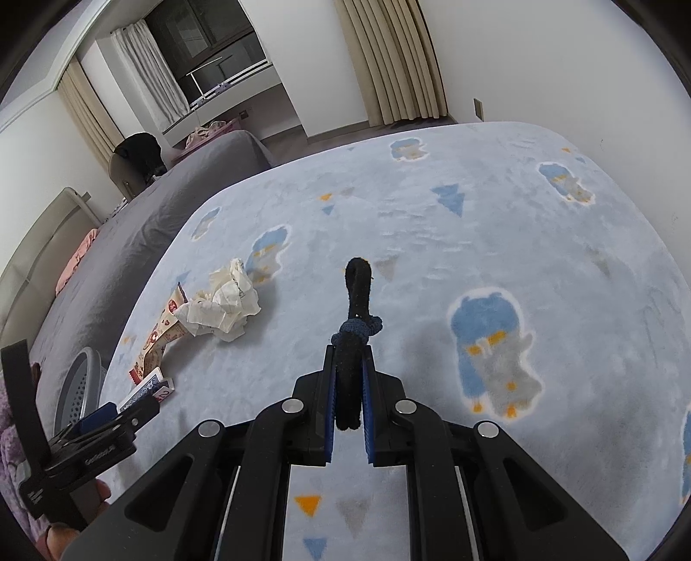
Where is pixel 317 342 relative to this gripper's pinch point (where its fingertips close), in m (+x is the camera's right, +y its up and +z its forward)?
(-0.022, 0.003, 0.056)

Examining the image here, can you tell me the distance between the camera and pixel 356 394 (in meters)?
0.102

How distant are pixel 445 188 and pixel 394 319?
0.527 ft

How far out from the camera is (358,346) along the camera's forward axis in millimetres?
112

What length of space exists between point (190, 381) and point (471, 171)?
360 mm

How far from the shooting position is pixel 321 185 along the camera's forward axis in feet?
1.078

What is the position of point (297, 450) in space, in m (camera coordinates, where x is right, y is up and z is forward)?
(-0.014, -0.045, 0.066)

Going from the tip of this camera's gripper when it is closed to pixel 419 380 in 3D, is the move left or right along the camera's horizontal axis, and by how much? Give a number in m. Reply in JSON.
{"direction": "right", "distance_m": 0.041}

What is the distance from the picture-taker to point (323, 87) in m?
1.444

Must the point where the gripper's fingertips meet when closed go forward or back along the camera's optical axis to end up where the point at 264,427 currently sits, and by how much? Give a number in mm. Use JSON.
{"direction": "back", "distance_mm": 62}

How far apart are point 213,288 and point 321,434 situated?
7.06 inches

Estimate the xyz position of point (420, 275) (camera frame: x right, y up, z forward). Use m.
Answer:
(0.054, 0.014, 0.191)

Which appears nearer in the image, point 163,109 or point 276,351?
point 276,351

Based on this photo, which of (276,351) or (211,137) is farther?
(211,137)

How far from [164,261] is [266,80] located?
202.9 cm

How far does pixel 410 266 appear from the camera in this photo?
0.199 m

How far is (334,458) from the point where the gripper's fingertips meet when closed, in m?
0.058

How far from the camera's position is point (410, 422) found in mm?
71

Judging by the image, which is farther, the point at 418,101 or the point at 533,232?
the point at 418,101

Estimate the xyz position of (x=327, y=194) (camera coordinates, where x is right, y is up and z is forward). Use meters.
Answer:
(-0.024, 0.123, 0.308)

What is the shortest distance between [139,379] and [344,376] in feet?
0.799

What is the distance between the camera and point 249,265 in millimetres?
271

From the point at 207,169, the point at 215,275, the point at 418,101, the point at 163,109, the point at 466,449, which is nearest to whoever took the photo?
the point at 466,449

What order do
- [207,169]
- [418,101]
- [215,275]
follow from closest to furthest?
[215,275] < [207,169] < [418,101]

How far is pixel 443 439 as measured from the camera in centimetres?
6.3

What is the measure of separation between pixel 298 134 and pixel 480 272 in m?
2.506

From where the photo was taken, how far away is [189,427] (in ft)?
0.561
